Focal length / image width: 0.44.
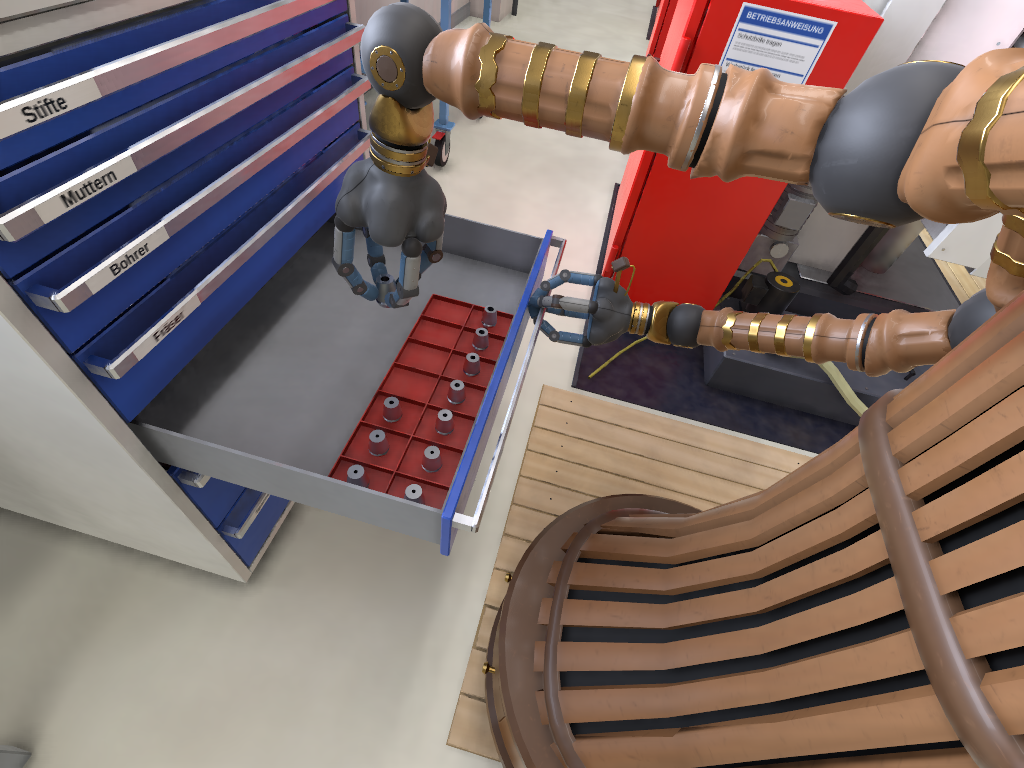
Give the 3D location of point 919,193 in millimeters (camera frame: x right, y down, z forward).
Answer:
(250, -117, 292)

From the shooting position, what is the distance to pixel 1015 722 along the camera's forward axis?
1.046ft

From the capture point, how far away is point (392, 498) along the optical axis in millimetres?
619

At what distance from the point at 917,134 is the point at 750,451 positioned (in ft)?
4.29

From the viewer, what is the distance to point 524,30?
4.12 meters

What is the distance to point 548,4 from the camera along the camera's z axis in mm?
4825

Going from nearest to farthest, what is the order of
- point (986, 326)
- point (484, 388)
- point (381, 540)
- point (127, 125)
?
point (986, 326) < point (127, 125) < point (484, 388) < point (381, 540)

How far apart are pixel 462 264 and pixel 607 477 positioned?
2.305 ft

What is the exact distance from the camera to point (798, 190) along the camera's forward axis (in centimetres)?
144.7

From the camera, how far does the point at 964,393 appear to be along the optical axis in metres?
0.41

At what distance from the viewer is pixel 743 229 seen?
136.7cm

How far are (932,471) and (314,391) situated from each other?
0.83 metres

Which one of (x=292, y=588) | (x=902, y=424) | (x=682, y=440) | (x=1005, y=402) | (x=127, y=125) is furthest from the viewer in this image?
(x=682, y=440)

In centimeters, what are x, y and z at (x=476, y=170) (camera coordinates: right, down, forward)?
(-17.9, -107.5, 240.2)

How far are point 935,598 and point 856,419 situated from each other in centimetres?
143.5

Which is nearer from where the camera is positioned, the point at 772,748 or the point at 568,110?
the point at 568,110

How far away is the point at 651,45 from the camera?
2.90 m

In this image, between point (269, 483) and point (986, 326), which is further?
point (269, 483)

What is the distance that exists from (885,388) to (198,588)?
1968mm

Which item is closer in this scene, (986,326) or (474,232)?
(986,326)

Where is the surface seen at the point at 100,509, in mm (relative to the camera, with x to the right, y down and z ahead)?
(-742, 226, 860)

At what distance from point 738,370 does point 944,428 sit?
3.831 feet

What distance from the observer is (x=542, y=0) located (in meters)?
4.90
